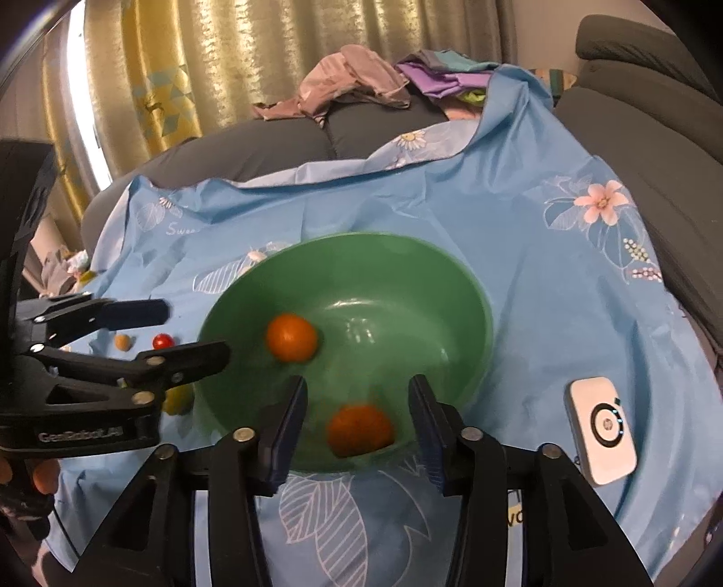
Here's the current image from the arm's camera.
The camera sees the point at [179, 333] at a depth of 11.9in.
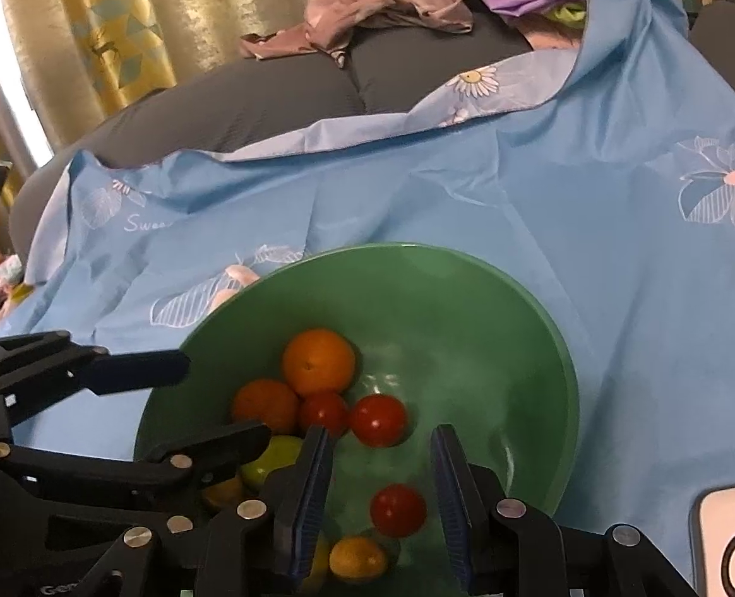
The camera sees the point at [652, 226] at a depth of 12.3in.
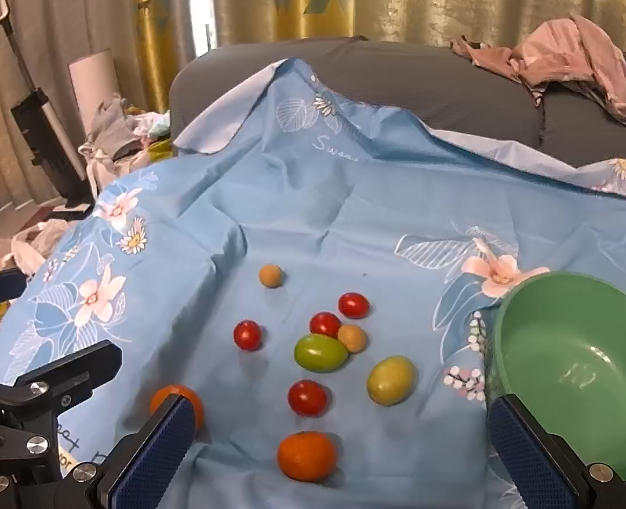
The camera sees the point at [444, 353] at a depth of 11.9in.
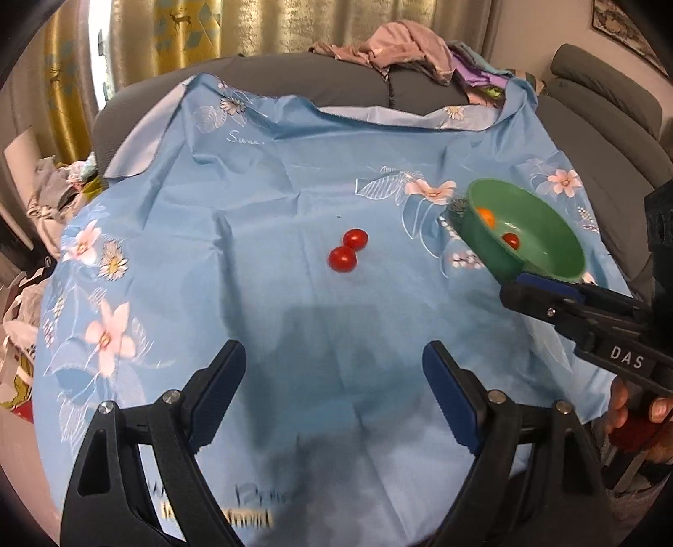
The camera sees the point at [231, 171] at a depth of 14.8in.
